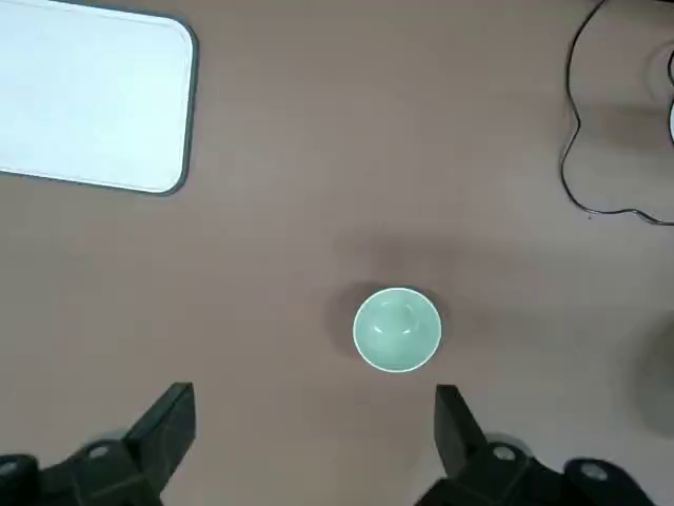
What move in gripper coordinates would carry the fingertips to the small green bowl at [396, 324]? right by 8.5 centimeters, then down by 9.9 centimeters, then forward by 43.1 centimeters
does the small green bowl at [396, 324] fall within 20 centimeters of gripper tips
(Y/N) N
